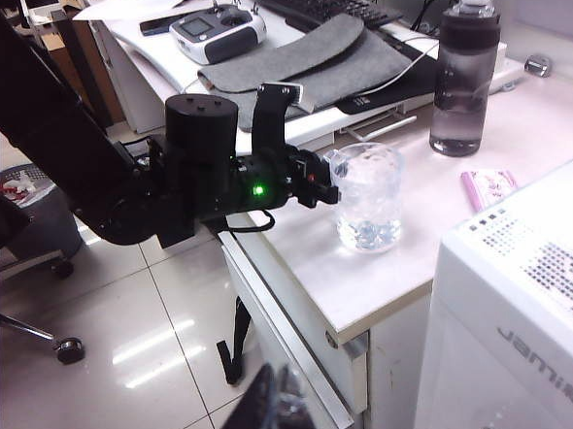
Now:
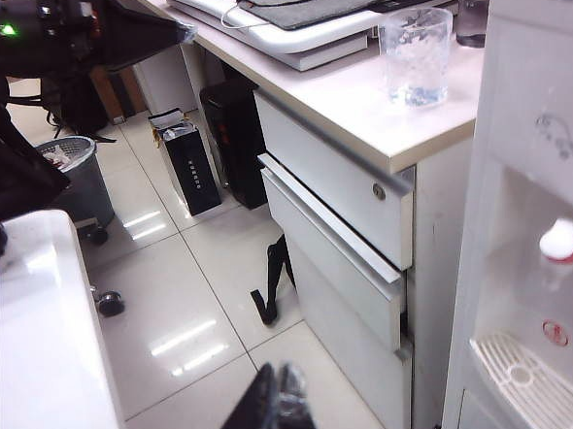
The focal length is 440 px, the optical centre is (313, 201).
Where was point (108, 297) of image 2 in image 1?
[67, 344]
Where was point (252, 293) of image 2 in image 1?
[219, 344]
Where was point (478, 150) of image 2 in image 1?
[424, 397]
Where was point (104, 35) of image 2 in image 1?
out of view
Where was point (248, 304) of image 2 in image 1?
[213, 356]
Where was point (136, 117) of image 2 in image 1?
[115, 127]
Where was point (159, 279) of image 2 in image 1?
[123, 321]
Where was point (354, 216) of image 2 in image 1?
[310, 340]
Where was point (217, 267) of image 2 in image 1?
[184, 310]
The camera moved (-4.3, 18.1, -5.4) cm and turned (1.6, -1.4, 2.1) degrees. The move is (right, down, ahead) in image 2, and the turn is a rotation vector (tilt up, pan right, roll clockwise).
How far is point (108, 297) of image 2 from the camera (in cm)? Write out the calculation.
Match in image 1: (67, 344)
Lens distortion: small
With the camera's turn undone = (67, 344) rotated by (-1.6, 1.4, -2.1) degrees = (84, 364)
Shift in y = 364 − 297 = 67 px
Pixels from centre = 364 − 201 = 163 px
Depth = (focal length × move down − pixels from centre × move ahead) / shift = (440 × 18.1 − 163 × (-5.4)) / 67 = (7964 − (-880.2)) / 67 = 8844.2 / 67 = 132.0 cm
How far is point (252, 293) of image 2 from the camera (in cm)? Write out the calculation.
Match in image 1: (219, 344)
Lens distortion: small
With the camera's turn undone = (219, 344) rotated by (-1.6, 1.4, -2.1) degrees = (235, 360)
Shift in y = 360 − 293 = 67 px
Pixels from centre = 360 − 201 = 159 px
Depth = (focal length × move down − pixels from centre × move ahead) / shift = (440 × 18.1 − 159 × (-5.4)) / 67 = (7964 − (-858.6)) / 67 = 8822.6 / 67 = 131.7 cm
